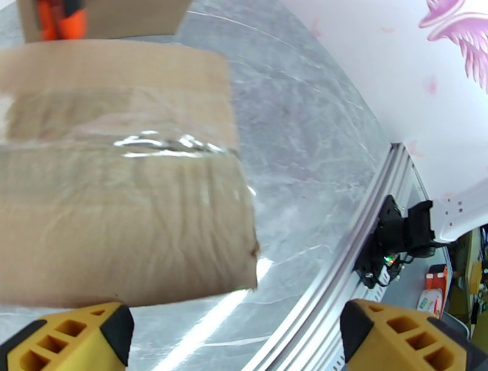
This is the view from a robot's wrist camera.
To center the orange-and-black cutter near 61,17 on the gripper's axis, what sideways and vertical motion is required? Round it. It's 9 cm to the left and 13 cm up.
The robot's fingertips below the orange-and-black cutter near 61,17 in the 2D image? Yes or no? Yes.
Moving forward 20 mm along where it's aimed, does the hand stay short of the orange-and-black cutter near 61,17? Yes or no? Yes
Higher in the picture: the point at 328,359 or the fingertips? The fingertips are higher in the picture.
